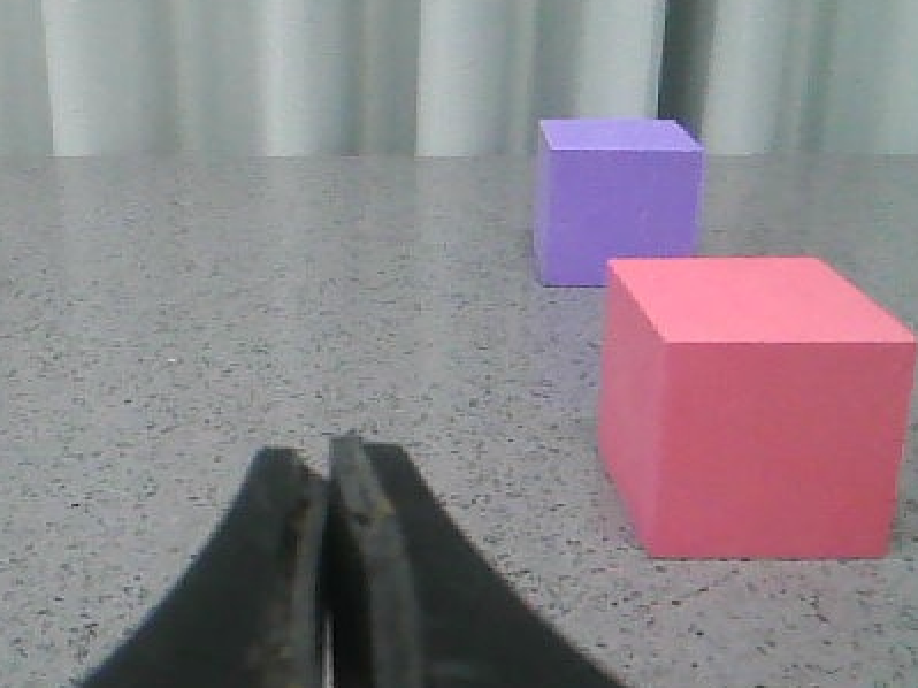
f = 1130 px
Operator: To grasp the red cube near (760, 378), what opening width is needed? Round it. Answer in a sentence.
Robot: The span of the red cube near (760, 378) from edge to edge is 8 centimeters.
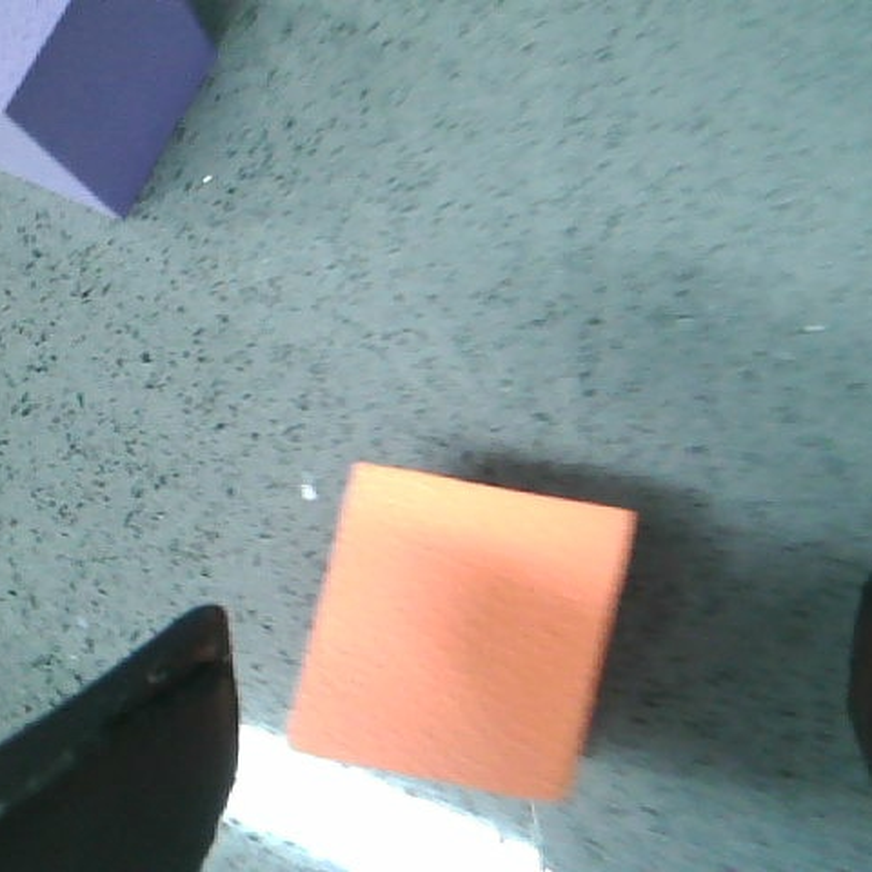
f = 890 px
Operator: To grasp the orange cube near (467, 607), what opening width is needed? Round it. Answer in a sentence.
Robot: The span of the orange cube near (467, 607) from edge to edge is 6 centimeters.
